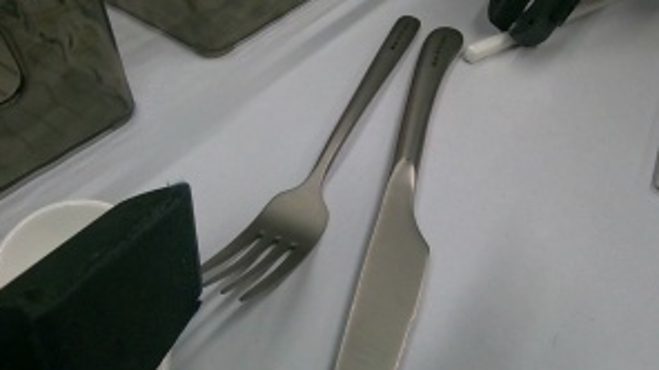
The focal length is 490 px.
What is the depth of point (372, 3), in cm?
27.7
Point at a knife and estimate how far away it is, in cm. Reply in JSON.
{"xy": [384, 304], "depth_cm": 15.5}
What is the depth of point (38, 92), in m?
0.158
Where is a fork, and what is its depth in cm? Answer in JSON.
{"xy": [266, 252], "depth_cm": 16.1}
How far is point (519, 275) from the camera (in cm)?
17.0
